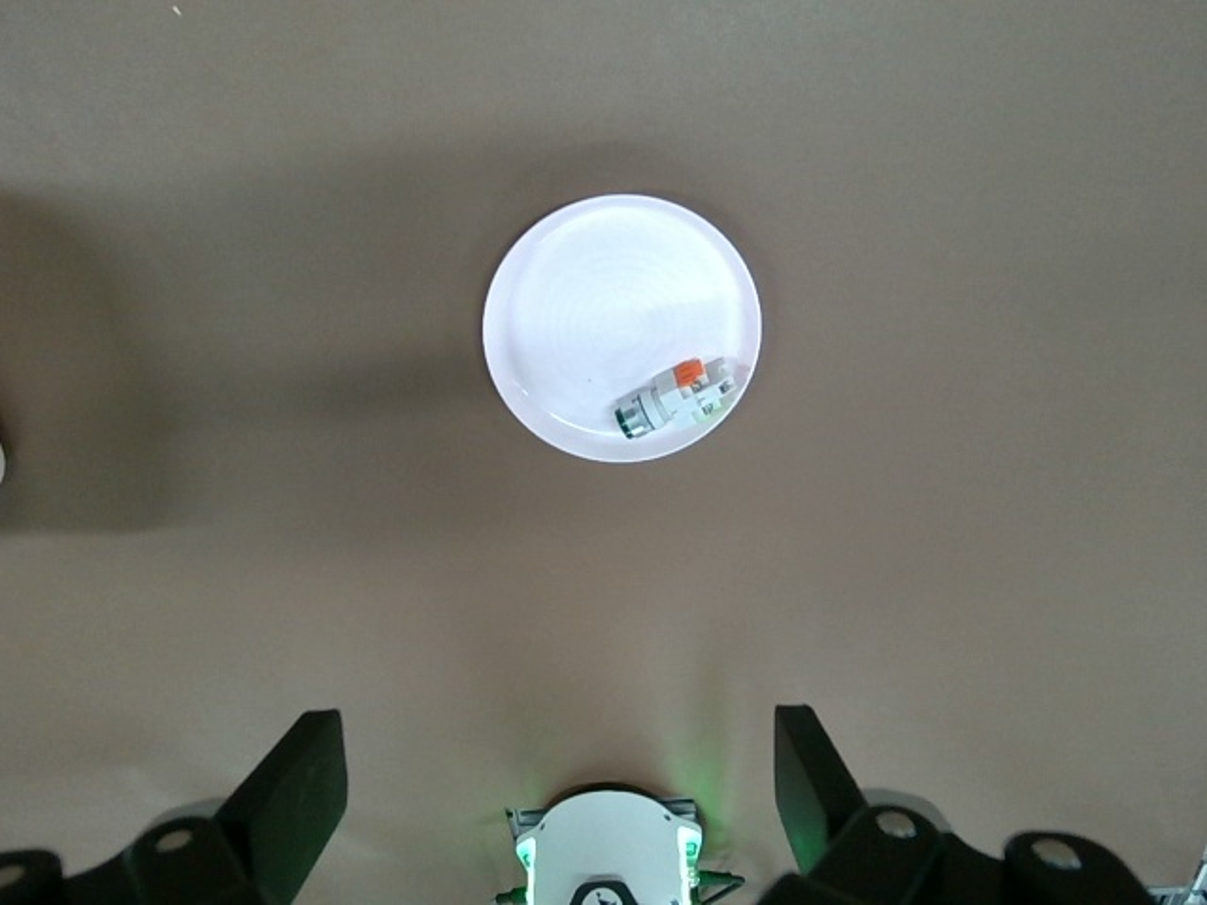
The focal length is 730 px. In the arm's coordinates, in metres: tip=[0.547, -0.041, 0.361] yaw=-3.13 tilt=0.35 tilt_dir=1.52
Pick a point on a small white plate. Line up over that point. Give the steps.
Small white plate: at (623, 287)
Going straight down, the gripper lands at: (595, 298)
Gap right in the picture ≈ 0.019 m
Gap up in the picture ≈ 0.008 m
Picture right, in the arm's axes = (cos(yaw), sin(yaw)) = (cos(-3.13), sin(-3.13)) = (-1.000, -0.012)
Picture up, in the arm's axes = (-sin(yaw), cos(yaw)) = (0.012, -1.000)
Move = gap right * picture right + gap up * picture up = 0.019 * (-1.000, -0.012) + 0.008 * (0.012, -1.000) = (-0.019, -0.008) m
Goal = tip + move = (0.547, -0.041) + (-0.019, -0.008) = (0.528, -0.049) m
Length of the move = sqrt((-0.019)^2 + (-0.008)^2) = 0.021 m
Lined up before the move (within 0.02 m)? 0.021 >= 0.02, so no
